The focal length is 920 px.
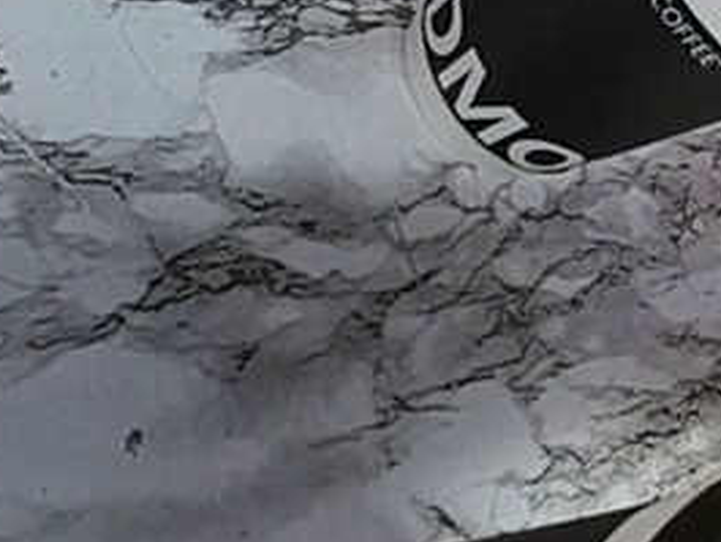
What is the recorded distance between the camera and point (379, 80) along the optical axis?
0.791 ft

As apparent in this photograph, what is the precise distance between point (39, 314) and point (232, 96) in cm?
7.1

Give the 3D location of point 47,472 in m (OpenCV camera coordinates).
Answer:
(-0.063, 0.040, 0.174)

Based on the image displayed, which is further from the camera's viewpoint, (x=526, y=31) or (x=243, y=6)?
(x=243, y=6)

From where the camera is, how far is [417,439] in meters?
0.219

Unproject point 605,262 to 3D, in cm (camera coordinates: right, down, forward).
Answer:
(7.3, -0.3, 26.8)

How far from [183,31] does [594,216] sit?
133mm

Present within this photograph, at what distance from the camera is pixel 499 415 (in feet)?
0.768

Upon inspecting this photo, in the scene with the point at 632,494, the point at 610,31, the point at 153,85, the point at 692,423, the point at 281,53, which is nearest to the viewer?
the point at 610,31

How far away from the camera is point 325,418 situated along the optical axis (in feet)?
0.684

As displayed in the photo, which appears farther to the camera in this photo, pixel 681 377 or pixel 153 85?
pixel 681 377

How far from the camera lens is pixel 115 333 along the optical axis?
188 millimetres

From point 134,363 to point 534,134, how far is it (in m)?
0.110

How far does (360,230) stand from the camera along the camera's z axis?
22.6 centimetres

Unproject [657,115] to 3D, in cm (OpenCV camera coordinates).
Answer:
(6.7, -3.5, 19.9)

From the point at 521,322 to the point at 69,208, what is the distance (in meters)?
0.122

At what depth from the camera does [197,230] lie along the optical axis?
20.4 centimetres

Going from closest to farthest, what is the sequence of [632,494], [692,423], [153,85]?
1. [153,85]
2. [632,494]
3. [692,423]

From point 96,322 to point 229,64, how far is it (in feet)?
0.238

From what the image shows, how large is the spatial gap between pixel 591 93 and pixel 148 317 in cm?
10.9

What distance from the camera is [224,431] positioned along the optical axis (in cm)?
19.5

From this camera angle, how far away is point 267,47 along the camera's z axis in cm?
22.5

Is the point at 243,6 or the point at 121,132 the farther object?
the point at 243,6
